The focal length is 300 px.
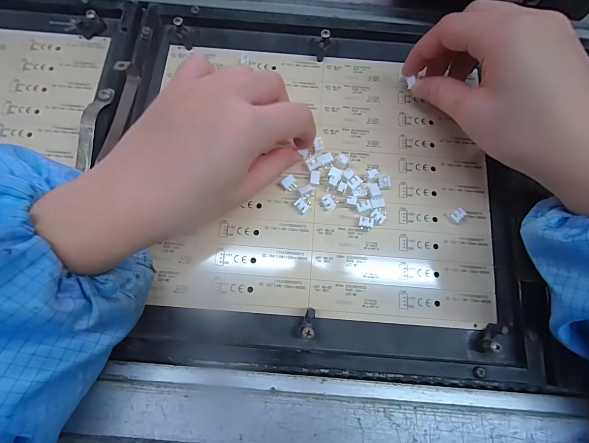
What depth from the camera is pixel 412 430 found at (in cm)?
18.4

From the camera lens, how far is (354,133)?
240 mm

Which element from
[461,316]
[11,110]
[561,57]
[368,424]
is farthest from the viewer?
[11,110]

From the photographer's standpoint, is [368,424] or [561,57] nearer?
[561,57]

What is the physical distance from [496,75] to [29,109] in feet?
1.073

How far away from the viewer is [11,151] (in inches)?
6.58

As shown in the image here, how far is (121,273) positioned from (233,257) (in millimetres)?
70

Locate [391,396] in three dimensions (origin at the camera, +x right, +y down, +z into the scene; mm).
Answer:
(61, 110, 191)

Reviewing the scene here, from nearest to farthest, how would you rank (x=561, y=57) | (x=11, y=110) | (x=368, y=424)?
(x=561, y=57) → (x=368, y=424) → (x=11, y=110)

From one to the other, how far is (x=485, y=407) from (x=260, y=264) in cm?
17.0

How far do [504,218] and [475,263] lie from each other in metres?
0.042

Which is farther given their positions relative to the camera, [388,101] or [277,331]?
[388,101]

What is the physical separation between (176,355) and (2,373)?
3.46 inches

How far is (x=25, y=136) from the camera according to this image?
0.233 m

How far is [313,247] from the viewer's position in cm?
21.9

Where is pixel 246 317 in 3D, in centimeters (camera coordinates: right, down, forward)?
(-3.3, 6.6, 20.8)

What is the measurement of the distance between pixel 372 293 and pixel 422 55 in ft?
0.554

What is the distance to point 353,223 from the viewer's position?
222mm

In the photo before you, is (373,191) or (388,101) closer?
(373,191)

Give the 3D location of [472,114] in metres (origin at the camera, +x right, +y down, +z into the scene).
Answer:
(0.104, -0.063, 0.177)

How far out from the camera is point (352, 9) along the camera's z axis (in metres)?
0.260

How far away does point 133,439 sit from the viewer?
179 mm

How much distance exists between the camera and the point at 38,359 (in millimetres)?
137
